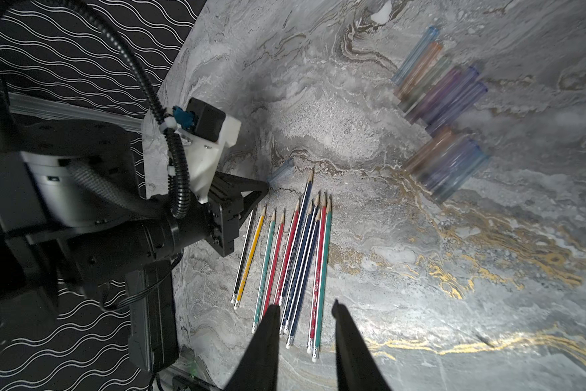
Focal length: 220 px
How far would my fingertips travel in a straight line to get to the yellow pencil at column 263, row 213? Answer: 0.250 m.
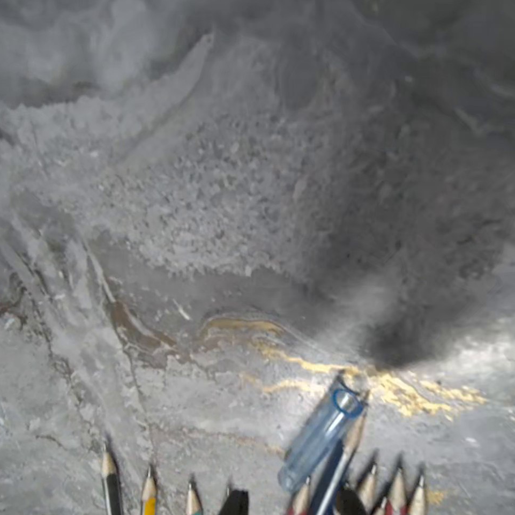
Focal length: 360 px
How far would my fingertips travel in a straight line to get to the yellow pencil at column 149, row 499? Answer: 0.120 m.
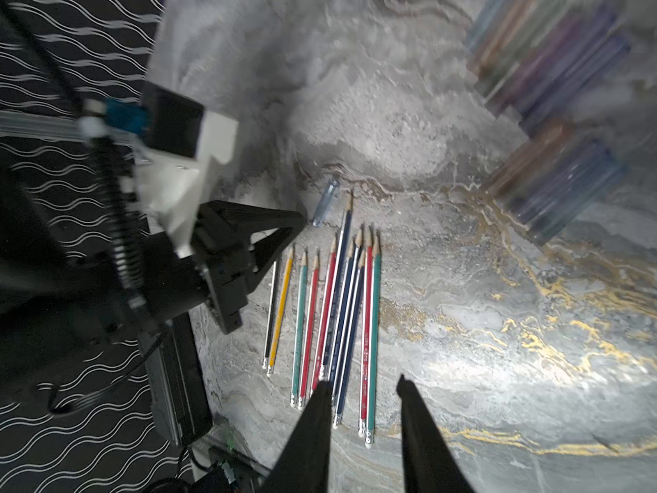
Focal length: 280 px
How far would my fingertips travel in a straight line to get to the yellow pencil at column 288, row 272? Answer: 0.229 m.
